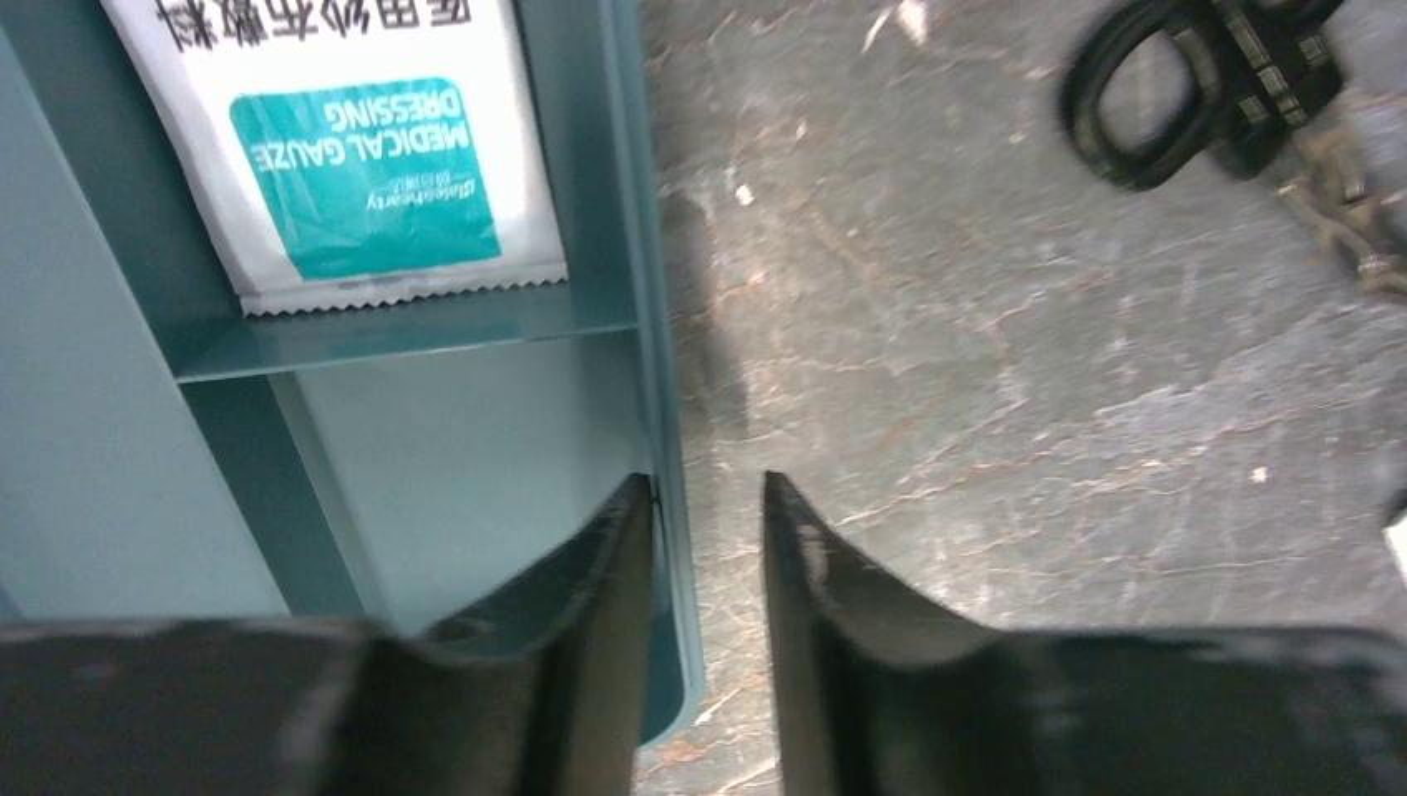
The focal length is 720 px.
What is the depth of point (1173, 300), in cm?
16.3
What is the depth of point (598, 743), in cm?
7.5
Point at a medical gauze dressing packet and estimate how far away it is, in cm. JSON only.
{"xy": [344, 106], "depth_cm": 11.2}
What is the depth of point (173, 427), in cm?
13.9
